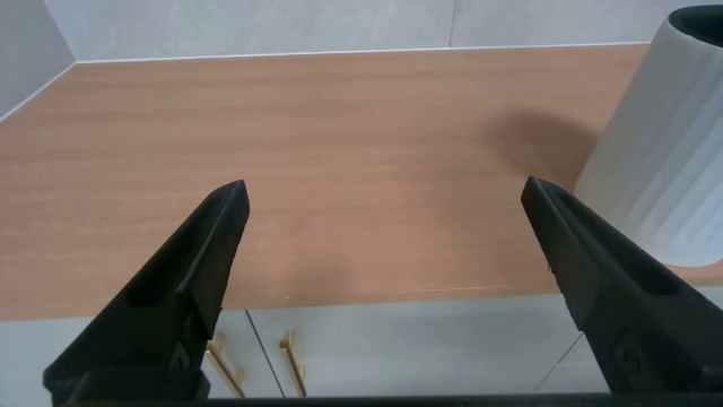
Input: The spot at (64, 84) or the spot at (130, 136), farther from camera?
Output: The farther one is the spot at (64, 84).
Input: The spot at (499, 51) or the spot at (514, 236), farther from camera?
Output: The farther one is the spot at (499, 51).
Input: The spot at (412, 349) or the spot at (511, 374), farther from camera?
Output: The farther one is the spot at (511, 374).
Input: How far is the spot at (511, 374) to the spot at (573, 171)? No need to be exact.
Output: Close to 276 mm.
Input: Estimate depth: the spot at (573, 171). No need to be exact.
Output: I'd say 450 mm.
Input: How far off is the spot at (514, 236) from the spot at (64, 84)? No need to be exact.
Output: They're about 721 mm apart.
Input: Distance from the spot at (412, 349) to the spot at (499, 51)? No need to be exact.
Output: Estimated: 586 mm.
